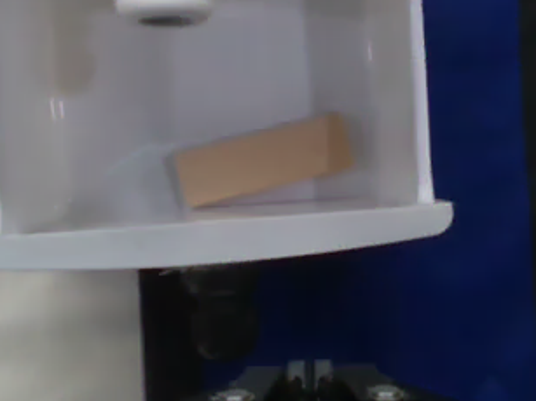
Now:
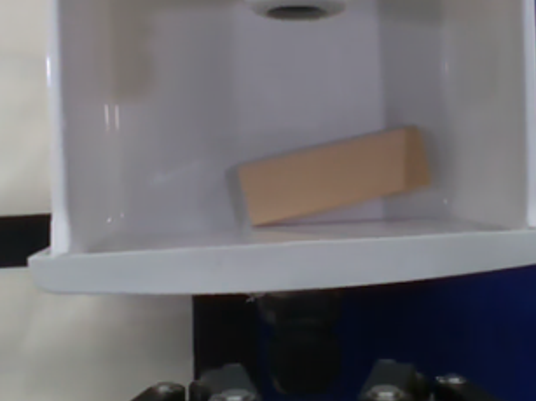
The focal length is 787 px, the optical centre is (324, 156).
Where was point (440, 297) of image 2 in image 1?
[370, 270]
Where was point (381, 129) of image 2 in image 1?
[310, 117]
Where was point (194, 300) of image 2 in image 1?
[139, 276]
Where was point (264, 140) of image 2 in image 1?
[201, 129]
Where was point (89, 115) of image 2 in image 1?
[31, 111]
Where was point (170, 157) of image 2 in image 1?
[114, 147]
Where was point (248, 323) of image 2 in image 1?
[191, 297]
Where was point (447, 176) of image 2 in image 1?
[371, 159]
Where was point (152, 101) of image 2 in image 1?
[96, 96]
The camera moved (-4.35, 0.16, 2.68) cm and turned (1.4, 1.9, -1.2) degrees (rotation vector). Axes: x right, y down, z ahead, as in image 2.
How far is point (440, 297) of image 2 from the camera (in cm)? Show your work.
In image 1: (370, 270)
Lens distortion: small
With the camera's turn undone = (370, 270) rotated by (-1.4, -1.9, 1.2) degrees = (341, 290)
Parallax in x = 341 - 440 = -99 px
Pixels from centre = 341 - 324 = 17 px
Depth = (focal length * move right - pixels from centre * move ahead) / parallax = (787 * (-4.35) - 17 * 2.68) / (-99) = (-3423.45 - 45.56) / (-99) = -3469.01 / (-99) = 35.0 cm
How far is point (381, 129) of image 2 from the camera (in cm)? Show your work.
In image 1: (310, 117)
Lens distortion: small
With the camera's turn undone = (310, 117) rotated by (-1.4, -1.9, 1.2) degrees = (285, 136)
Parallax in x = 285 - 381 = -96 px
Pixels from centre = 285 - 324 = -39 px
Depth = (focal length * move right - pixels from centre * move ahead) / parallax = (787 * (-4.35) - (-39) * 2.68) / (-96) = (-3423.45 - (-104.52)) / (-96) = -3318.93 / (-96) = 34.6 cm
